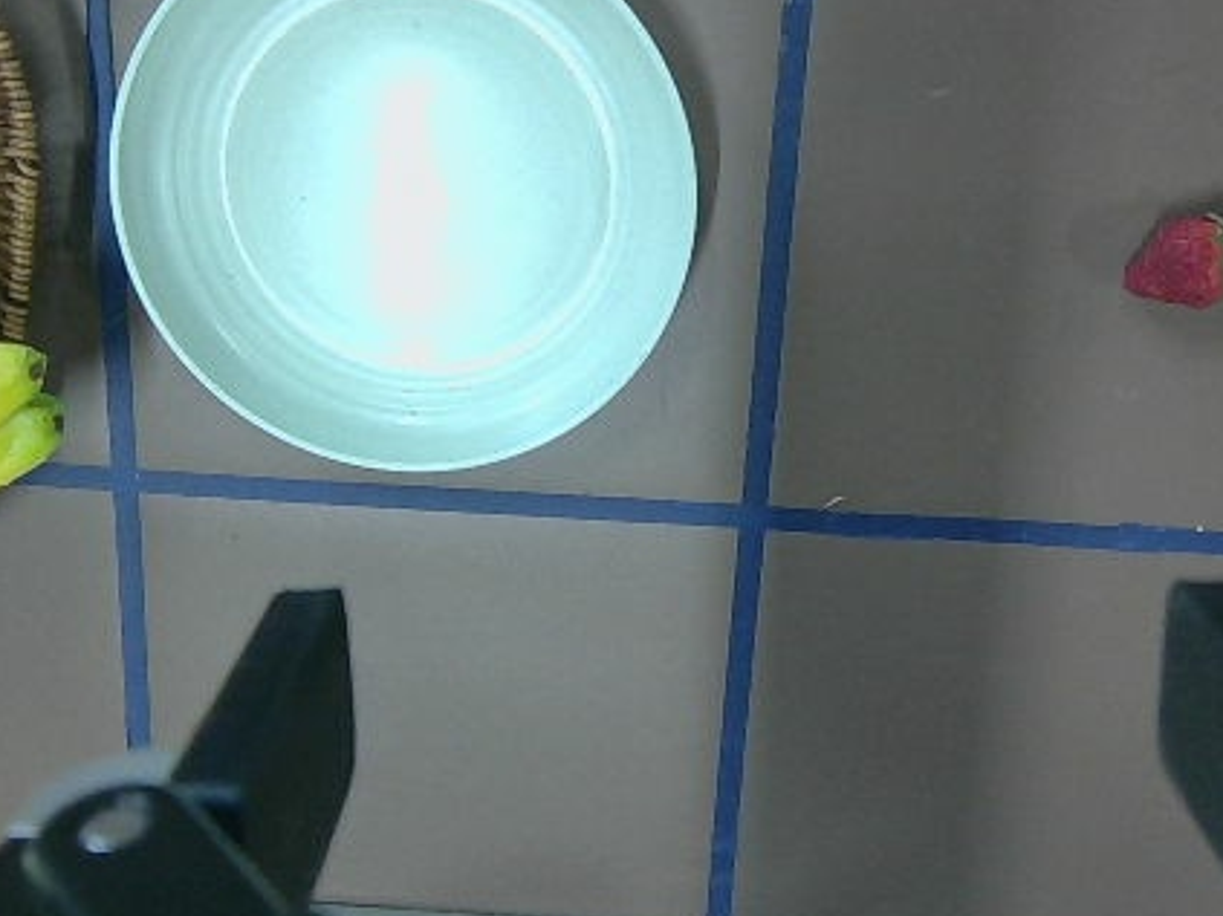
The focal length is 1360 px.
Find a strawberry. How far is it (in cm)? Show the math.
Position in the image: (1189, 261)
Edges: (1183, 218), (1183, 304)
Apparent span = 304 - 218 = 86 px
True span ≈ 2.9 cm
Depth = focal length × true span / apparent span = 1360 × 2.9 / 86 = 45.9 cm
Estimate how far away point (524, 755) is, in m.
0.545
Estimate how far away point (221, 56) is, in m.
0.453
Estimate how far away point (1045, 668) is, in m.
0.527
